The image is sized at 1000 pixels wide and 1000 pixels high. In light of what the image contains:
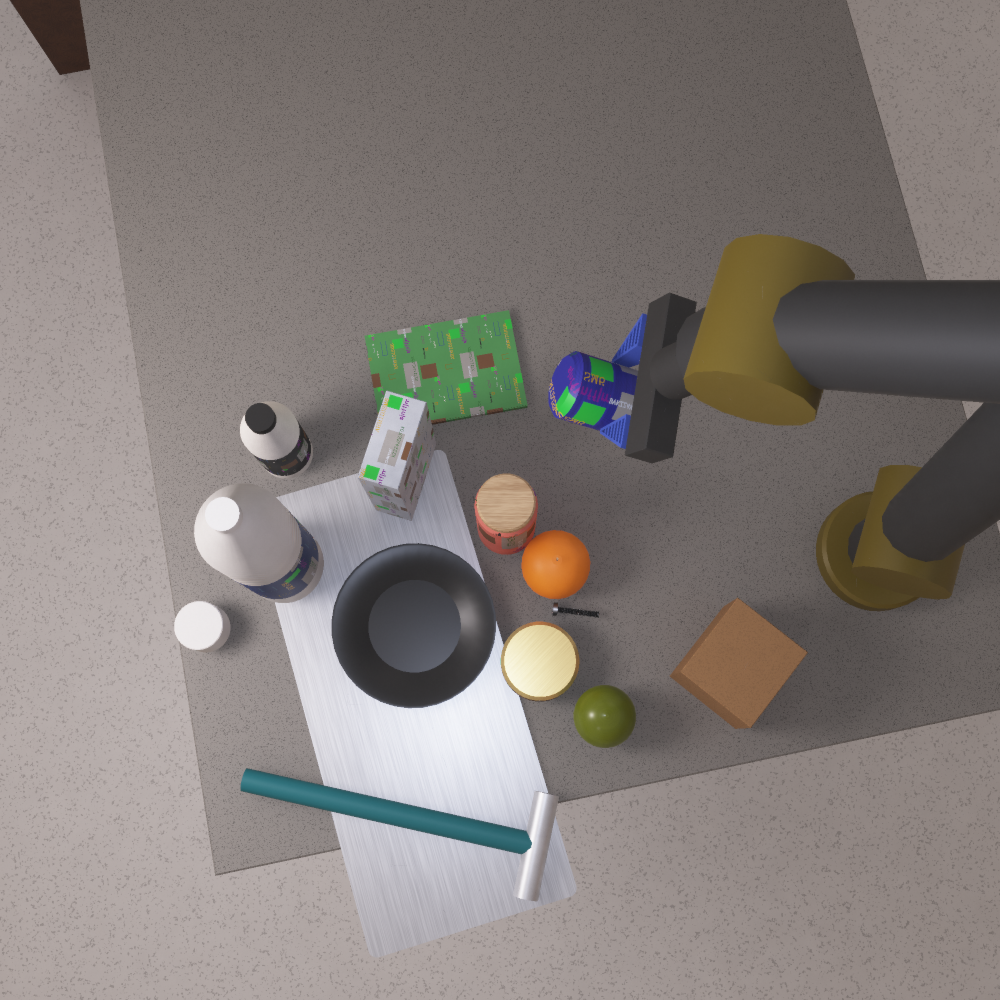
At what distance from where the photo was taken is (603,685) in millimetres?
1321

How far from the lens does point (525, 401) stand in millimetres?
1414

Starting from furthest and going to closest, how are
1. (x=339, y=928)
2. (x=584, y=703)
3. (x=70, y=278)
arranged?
1. (x=70, y=278)
2. (x=339, y=928)
3. (x=584, y=703)

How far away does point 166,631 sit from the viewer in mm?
2308

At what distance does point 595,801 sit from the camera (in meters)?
2.245

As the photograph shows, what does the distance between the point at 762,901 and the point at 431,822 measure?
3.671 feet

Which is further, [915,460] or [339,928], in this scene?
[339,928]

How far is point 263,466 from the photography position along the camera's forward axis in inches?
54.31

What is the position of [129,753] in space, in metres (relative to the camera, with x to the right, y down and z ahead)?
(-0.679, 0.465, 2.265)

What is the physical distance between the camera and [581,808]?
2243 millimetres

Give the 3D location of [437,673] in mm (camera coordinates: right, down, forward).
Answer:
(-69, 190, 1355)

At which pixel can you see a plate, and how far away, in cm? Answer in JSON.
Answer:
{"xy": [413, 625], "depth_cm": 136.8}

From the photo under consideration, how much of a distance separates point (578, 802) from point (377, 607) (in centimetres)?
101.2

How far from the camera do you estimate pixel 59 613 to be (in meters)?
2.316

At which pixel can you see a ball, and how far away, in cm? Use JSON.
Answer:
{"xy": [604, 716], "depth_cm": 128.9}

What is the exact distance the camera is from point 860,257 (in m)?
1.456

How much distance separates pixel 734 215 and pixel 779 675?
1.815 ft

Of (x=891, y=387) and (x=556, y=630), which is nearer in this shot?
(x=891, y=387)

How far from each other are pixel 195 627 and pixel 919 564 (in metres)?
0.752
